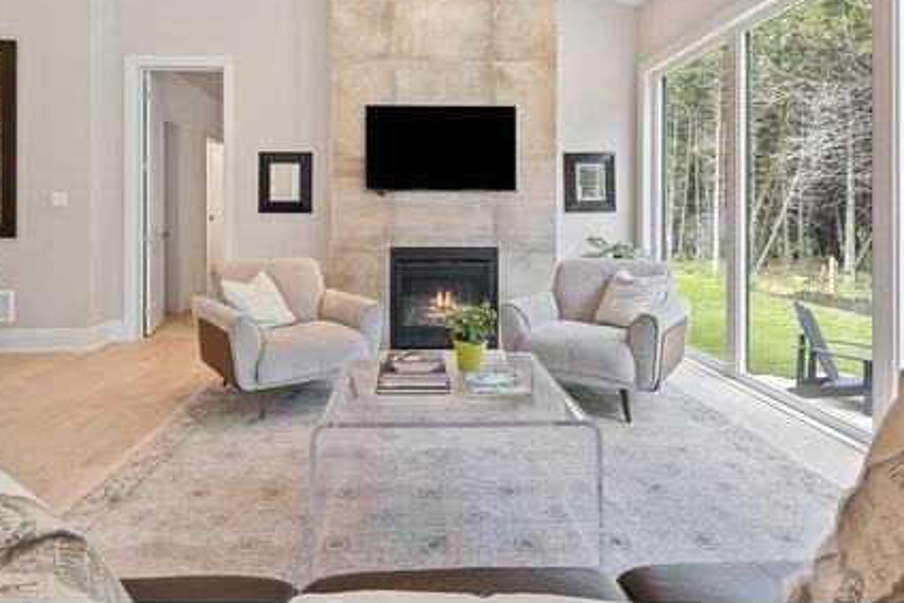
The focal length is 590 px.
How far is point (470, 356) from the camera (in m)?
2.520
